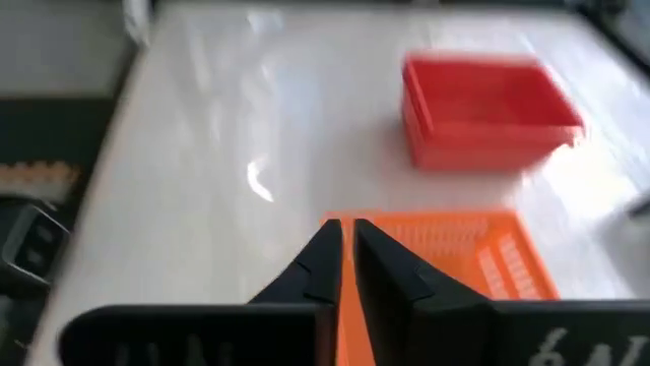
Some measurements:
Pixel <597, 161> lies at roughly 38 cm from the camera.
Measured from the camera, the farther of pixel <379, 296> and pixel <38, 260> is pixel <38, 260>.
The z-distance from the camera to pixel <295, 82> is 42 cm.
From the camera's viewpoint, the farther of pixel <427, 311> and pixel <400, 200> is pixel <400, 200>.
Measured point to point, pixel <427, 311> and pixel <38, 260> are 28 cm apart.
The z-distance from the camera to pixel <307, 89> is 41 cm.
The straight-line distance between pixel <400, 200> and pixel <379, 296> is 26 cm.
